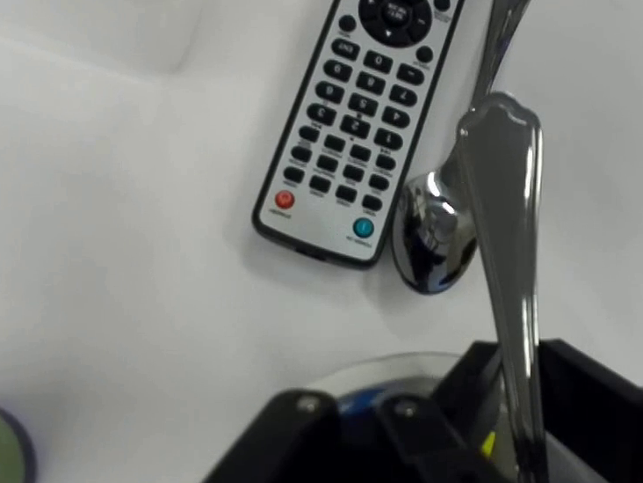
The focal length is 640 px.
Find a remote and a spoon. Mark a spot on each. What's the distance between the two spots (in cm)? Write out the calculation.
Remote: at (353, 127), depth ≈ 24.7 cm
Spoon: at (431, 223), depth ≈ 24.3 cm
Offset in the image plane ≈ 4.8 cm
Depth offset = 24.7 - 24.3 = 0.4 cm
Total distance = √(offset in the image plane² + depth offset²) = √(4.8² + 0.4²) = 4.8 cm
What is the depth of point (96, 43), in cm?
25.5
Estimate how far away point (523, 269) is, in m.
0.156
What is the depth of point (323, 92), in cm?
24.6
